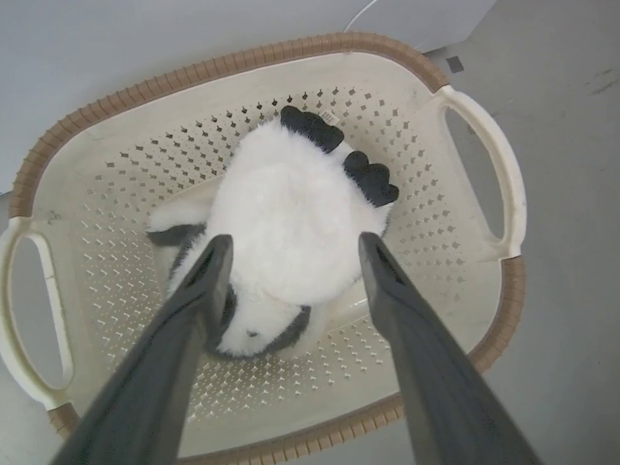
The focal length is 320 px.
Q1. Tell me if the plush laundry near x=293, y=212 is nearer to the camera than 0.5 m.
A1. Yes

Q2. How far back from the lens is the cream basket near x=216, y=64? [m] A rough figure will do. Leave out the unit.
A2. 0.24

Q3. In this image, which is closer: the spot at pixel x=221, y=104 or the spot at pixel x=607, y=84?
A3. spot at pixel x=221, y=104

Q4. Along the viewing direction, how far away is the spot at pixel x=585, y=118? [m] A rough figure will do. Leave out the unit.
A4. 0.40

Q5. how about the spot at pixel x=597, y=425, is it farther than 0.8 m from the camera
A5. No

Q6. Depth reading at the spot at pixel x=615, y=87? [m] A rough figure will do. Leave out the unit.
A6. 0.41

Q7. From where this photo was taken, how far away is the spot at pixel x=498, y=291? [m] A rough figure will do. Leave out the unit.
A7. 0.19

